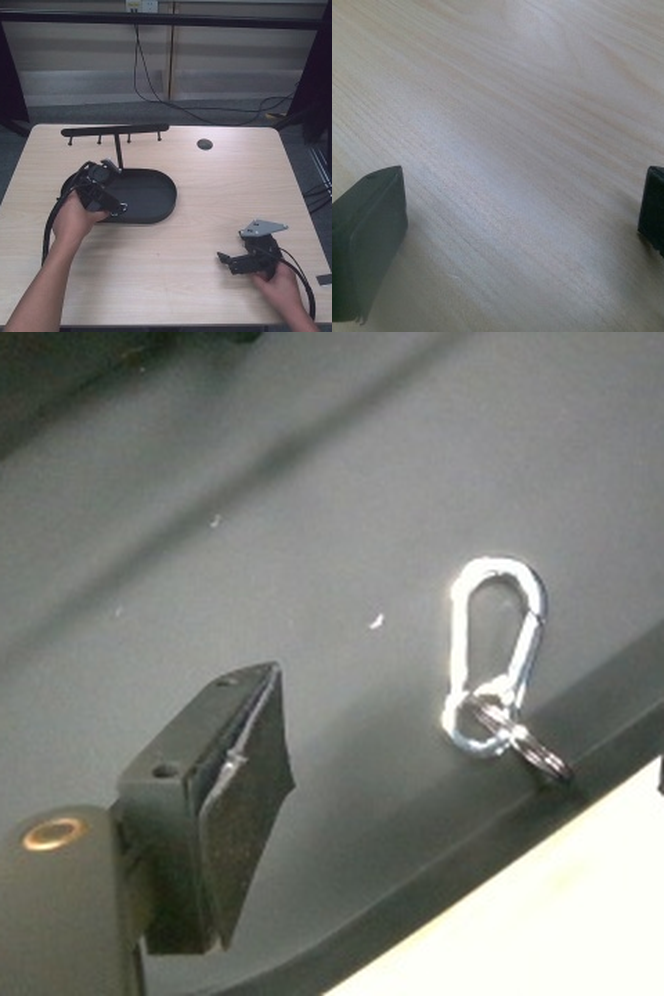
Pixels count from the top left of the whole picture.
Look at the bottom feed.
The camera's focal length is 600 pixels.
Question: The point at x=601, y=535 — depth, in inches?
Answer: The point at x=601, y=535 sits about 5.7 inches away.

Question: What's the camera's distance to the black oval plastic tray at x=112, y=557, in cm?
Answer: Its depth is about 16.0 centimetres.

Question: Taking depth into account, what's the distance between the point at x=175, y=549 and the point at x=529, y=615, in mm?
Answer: approx 91 millimetres

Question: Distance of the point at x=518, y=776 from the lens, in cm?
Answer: The depth is 14.3 centimetres.

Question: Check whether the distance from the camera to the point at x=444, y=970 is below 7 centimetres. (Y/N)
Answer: N

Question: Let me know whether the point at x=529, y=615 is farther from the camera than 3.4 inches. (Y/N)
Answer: Y

